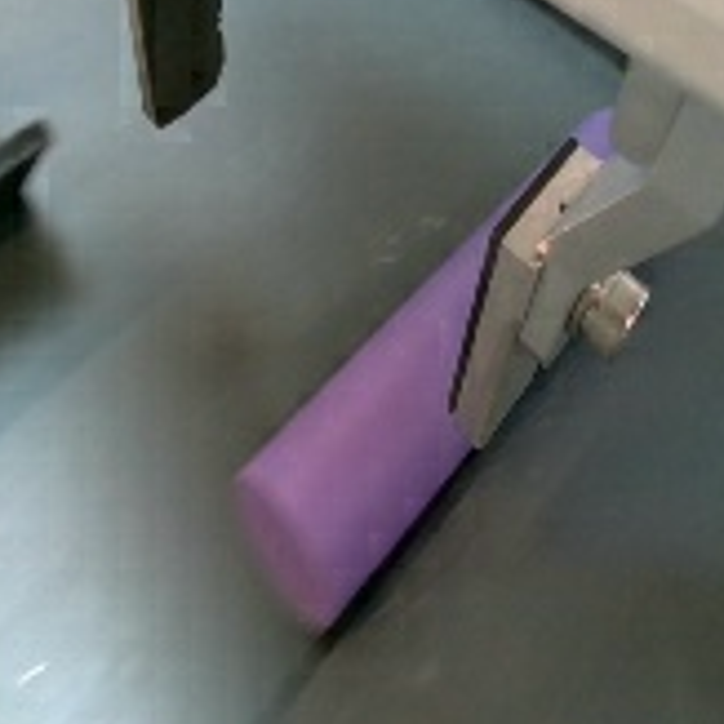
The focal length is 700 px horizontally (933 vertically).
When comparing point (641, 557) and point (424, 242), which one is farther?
point (424, 242)

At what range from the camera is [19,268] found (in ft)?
0.650

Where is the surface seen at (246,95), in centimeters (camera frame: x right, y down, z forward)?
(-4.2, -7.2, 24.7)

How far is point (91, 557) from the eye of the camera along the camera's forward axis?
16.4 centimetres

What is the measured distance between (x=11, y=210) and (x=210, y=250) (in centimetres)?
6.4

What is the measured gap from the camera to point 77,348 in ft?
0.621

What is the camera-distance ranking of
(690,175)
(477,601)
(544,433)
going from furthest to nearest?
(544,433) → (477,601) → (690,175)

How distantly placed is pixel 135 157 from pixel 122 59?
1.57 inches

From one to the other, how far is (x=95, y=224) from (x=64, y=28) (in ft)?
0.257

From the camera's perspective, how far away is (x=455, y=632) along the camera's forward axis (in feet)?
0.554

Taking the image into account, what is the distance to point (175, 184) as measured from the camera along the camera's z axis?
223 millimetres

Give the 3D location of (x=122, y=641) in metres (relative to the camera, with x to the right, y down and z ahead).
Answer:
(-0.056, 0.049, 0.157)

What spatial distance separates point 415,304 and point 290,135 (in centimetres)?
8.8

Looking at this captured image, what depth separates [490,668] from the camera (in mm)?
167

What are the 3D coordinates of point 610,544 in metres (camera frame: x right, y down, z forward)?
(0.064, 0.035, 0.187)

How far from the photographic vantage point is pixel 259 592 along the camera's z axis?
0.168 meters

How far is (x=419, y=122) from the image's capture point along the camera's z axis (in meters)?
0.254

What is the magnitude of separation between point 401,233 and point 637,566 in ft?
0.330

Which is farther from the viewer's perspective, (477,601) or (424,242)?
(424,242)

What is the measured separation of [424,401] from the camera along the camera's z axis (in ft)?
0.535

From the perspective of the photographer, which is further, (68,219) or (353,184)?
(353,184)

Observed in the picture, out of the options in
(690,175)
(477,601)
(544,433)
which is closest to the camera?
(690,175)

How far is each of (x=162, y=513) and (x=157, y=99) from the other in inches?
3.01
